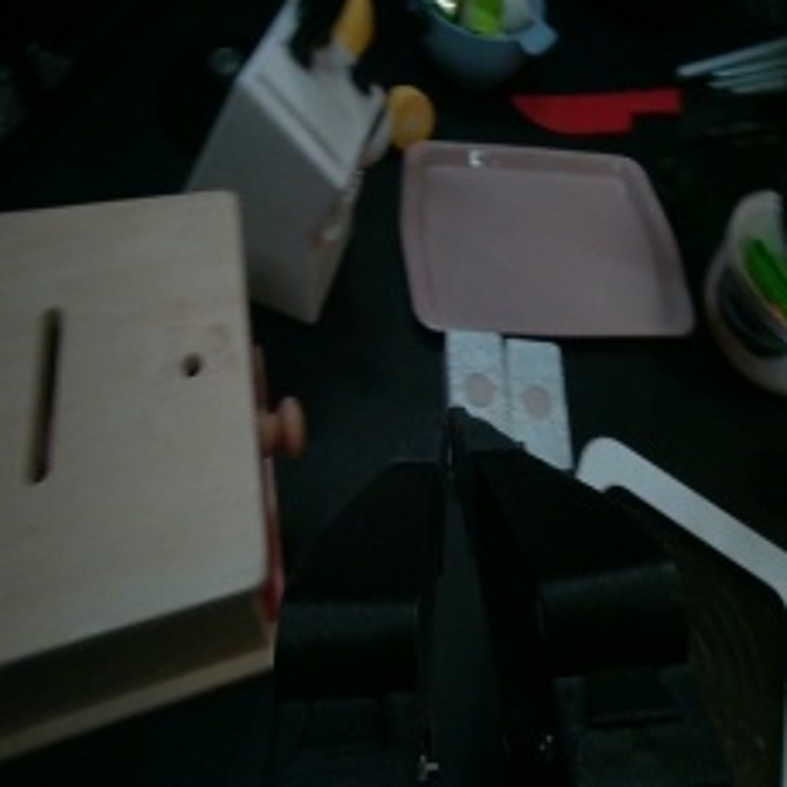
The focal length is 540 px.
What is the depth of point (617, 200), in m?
0.521
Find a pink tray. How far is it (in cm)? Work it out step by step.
Pixel: (494, 237)
Edges: (547, 152), (547, 333)
Size in pixels = 333 - 152 = 181 px
Real size ≈ 16.5 cm
Depth = focal length * real size / size in pixels = 540 * 16.5 / 181 = 49.2 cm
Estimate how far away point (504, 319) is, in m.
0.432
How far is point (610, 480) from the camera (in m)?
0.331
